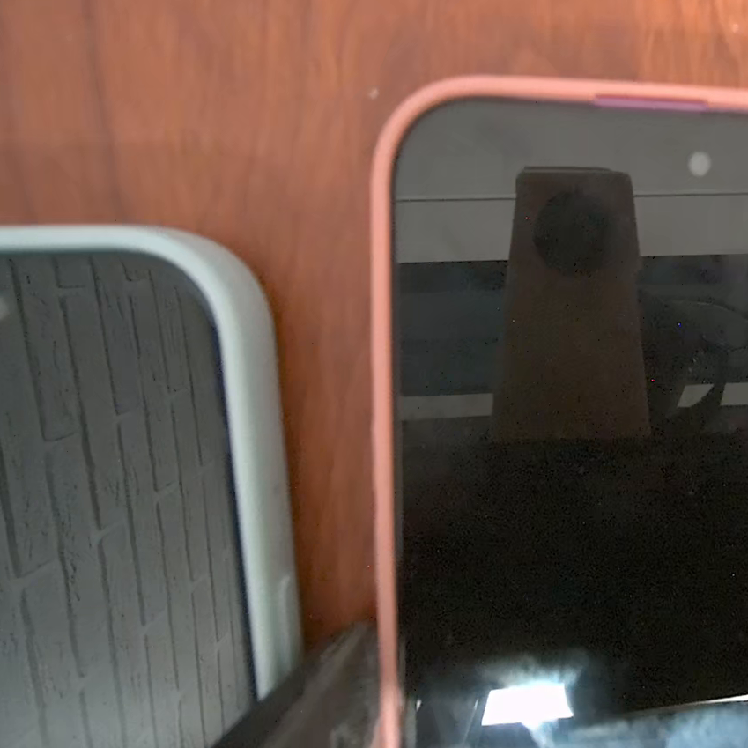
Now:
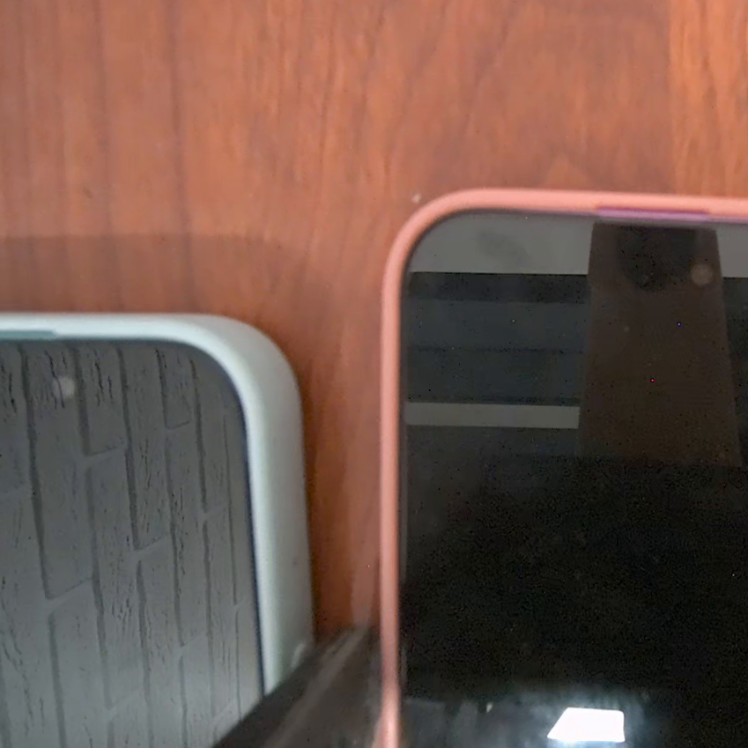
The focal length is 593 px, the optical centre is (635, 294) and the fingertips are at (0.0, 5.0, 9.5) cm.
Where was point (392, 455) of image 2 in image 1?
[386, 399]
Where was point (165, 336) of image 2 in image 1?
[119, 245]
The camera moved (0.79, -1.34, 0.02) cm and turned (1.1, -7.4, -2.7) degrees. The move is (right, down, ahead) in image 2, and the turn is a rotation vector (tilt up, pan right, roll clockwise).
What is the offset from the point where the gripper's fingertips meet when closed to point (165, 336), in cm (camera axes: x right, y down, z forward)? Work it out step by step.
In image 1: (119, 245)
Lens distortion: small
Without the rotation = (119, 245) rotated by (-1.1, 7.4, 2.7) degrees = (244, 240)
Shift in y = 240 - 336 = -96 px
Pixels from centre = 240 - 294 = -54 px
Depth = (focal length * move down - pixels from centre * move ahead) / shift = (593 * (-1.34) - (-54) * 0.02) / (-96) = (-794.62 - (-1.08)) / (-96) = -793.54 / (-96) = 8.3 cm
Right of the camera = (x - centre x) * depth / focal length = (165 - 635) * 8.3 / 593 = -6.6 cm
Down from the camera = (y - centre y) * depth / focal length = (336 - 294) * 8.3 / 593 = 0.6 cm
From the fingertips = (right, down, depth) - fingertips = (-6.6, 0.6, 8.3) - (0.0, 5.0, 9.5) = (-6.6, -4.4, -1.2) cm
Would the fingertips close on that exact spot? no
